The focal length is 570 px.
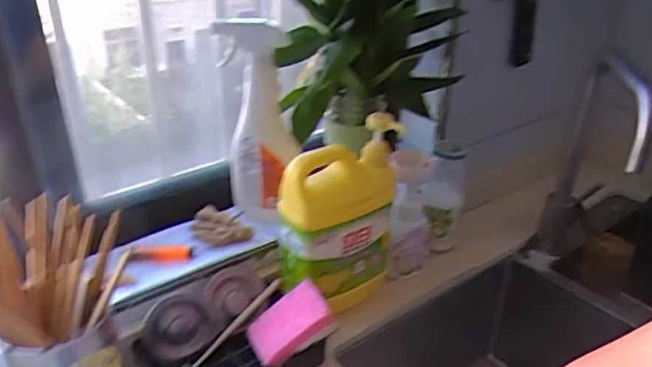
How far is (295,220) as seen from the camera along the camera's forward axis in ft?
2.072

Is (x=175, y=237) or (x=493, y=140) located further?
(x=493, y=140)

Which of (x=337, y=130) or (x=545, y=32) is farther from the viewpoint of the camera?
(x=545, y=32)

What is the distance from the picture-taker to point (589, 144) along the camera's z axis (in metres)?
0.864

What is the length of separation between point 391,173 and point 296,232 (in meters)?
0.140

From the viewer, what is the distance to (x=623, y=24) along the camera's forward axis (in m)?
1.063

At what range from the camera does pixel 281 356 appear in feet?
1.994

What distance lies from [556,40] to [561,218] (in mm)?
298

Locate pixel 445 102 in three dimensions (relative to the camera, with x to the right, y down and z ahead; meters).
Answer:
(0.175, -0.118, 0.851)

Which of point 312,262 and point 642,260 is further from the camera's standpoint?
point 642,260

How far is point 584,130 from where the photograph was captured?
2.782 ft

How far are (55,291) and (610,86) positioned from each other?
778 millimetres

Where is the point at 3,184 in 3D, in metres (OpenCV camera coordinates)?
(-0.334, 0.002, 0.586)

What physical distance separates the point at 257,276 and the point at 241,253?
36 mm

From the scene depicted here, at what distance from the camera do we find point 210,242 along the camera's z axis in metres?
0.709

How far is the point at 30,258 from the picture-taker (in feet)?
1.629

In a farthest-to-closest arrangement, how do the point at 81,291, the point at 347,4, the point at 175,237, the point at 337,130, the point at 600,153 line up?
1. the point at 600,153
2. the point at 337,130
3. the point at 175,237
4. the point at 347,4
5. the point at 81,291

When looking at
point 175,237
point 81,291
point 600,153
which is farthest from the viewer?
point 600,153

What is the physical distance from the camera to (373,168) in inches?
26.78

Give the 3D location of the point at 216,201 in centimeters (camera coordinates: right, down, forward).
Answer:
(-14.9, 2.5, 77.7)

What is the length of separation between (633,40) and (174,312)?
37.69 inches

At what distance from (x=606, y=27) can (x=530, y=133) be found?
9.15 inches

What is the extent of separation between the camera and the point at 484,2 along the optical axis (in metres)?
0.805
